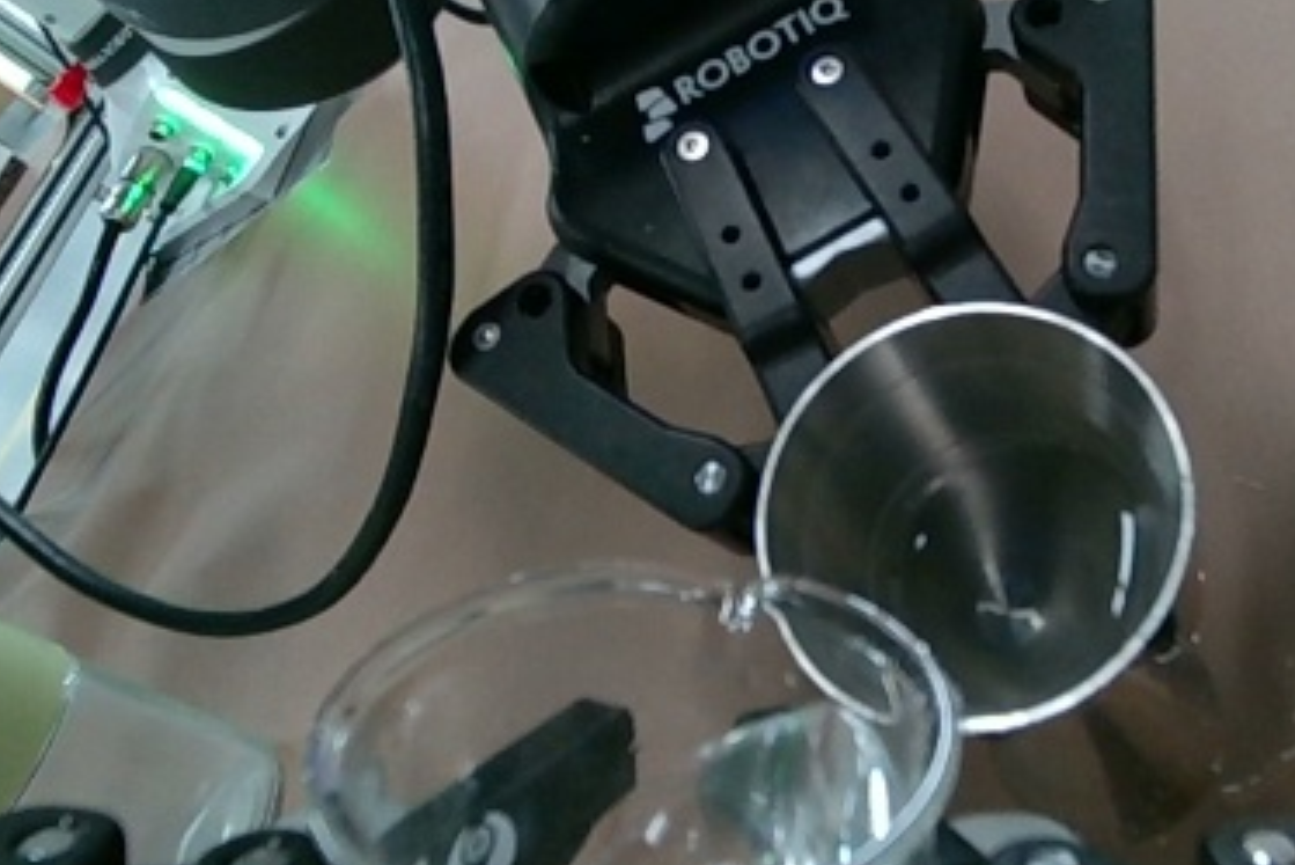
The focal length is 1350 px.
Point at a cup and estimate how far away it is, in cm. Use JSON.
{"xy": [626, 842], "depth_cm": 13.5}
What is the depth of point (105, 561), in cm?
71.0
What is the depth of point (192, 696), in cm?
55.1
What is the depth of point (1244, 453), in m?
0.29
